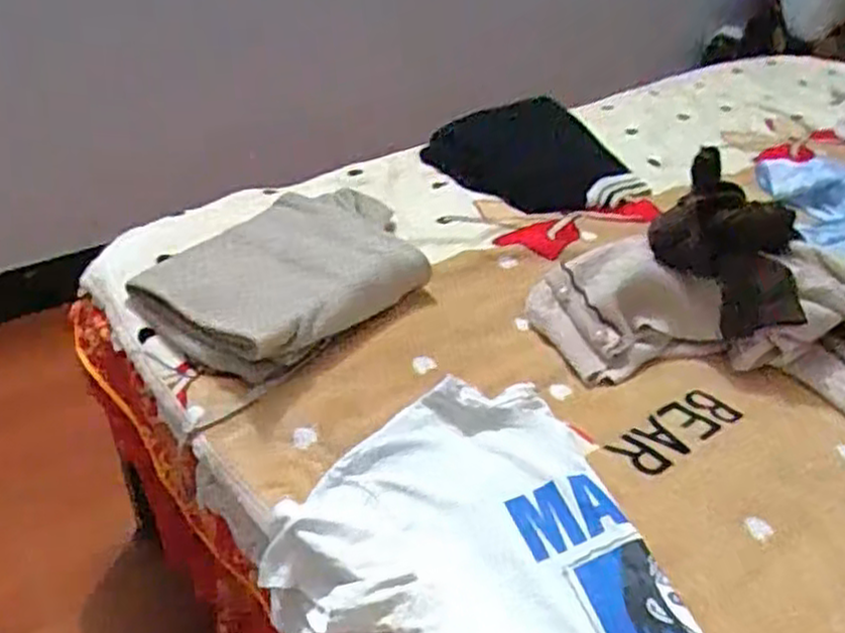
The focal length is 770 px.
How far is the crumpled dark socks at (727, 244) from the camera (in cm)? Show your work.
Edge pixels: (690, 187), (805, 322)
Physical size ~ 19.7 cm
Size in pixels = sqrt((805 - 690)**2 + (322 - 187)**2) = 177 px
Distance = focal length * physical size / size in pixels = 770 * 19.7 / 177 = 85.7 cm
